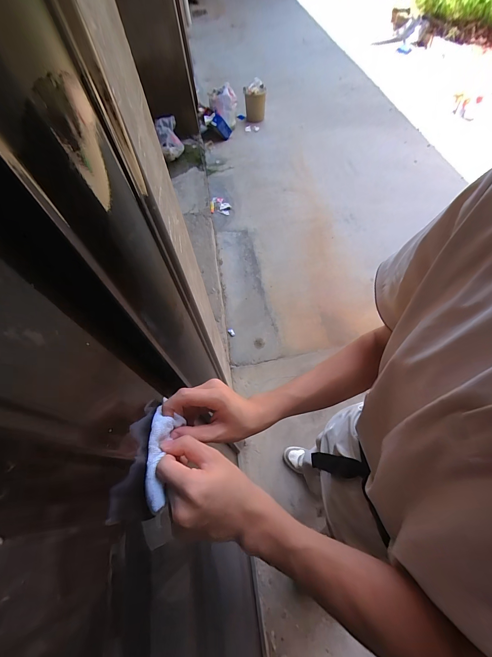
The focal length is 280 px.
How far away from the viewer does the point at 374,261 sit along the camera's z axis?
60.79 inches

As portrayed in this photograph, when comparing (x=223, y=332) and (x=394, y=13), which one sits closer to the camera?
(x=223, y=332)

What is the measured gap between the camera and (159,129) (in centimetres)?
135.0

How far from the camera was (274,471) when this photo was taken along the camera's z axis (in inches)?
43.37

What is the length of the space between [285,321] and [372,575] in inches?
48.69

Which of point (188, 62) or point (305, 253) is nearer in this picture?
point (188, 62)

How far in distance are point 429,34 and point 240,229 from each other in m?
1.60

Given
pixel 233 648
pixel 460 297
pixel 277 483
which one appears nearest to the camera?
pixel 460 297

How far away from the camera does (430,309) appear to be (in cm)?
27.2

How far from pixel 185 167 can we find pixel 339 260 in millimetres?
995

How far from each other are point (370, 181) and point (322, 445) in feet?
5.38

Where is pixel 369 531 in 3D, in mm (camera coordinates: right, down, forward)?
(176, 289, 398)

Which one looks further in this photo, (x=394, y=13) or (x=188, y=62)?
(x=394, y=13)

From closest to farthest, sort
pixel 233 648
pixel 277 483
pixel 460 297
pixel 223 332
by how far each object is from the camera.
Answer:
pixel 460 297, pixel 233 648, pixel 277 483, pixel 223 332

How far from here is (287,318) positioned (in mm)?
1476

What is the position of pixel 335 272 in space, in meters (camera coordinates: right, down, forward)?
(0.494, -0.308, 1.544)

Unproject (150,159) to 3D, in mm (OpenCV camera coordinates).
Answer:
(-141, -250, 412)

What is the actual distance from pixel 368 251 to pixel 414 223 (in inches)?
13.19

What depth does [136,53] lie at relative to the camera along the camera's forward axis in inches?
36.09

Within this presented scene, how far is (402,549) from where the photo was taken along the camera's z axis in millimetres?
276

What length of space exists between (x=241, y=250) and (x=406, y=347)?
1400 mm

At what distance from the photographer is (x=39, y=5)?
0.14 m

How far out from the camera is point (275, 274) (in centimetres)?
157.3
